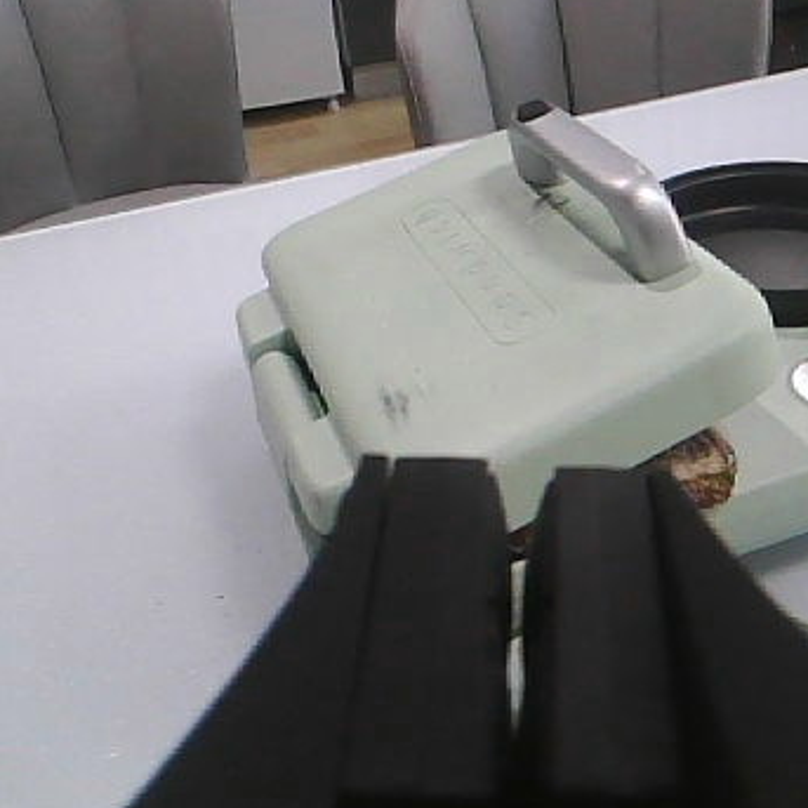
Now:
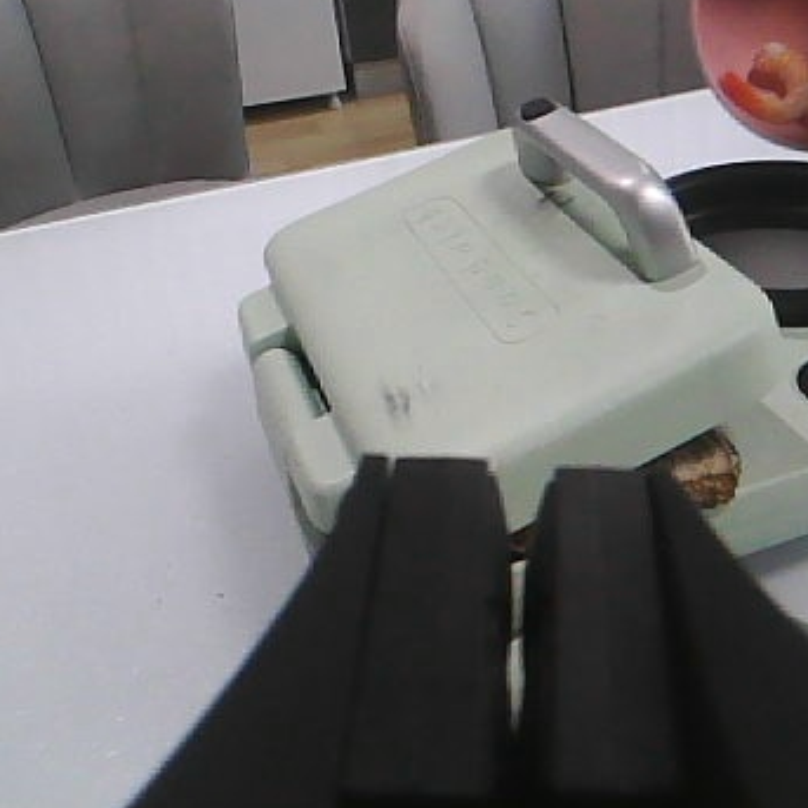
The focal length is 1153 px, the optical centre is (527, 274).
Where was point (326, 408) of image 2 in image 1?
[324, 411]
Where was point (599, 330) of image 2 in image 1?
[596, 331]
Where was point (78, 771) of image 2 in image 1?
[79, 773]
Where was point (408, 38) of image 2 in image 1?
[406, 41]
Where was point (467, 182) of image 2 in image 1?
[464, 184]
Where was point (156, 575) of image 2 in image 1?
[156, 578]
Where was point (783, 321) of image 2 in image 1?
[778, 321]
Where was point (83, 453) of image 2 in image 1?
[83, 456]
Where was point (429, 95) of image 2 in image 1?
[427, 97]
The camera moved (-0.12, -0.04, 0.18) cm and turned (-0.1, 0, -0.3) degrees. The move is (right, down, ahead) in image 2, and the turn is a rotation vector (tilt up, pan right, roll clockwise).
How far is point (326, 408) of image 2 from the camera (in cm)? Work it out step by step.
In image 1: (324, 411)
Lens distortion: small
Without the rotation = (324, 411) rotated by (0.1, 0, 0.3) degrees = (323, 408)
Shift in x = 323 - 326 = -3 px, too small to triangulate
Estimated depth ≈ 48.8 cm
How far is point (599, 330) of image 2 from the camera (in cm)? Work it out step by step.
In image 1: (596, 331)
Lens distortion: small
Without the rotation = (596, 331) rotated by (0.1, 0, 0.3) degrees = (596, 329)
Shift in x = 596 - 599 = -3 px, too small to triangulate
Estimated depth ≈ 43.8 cm
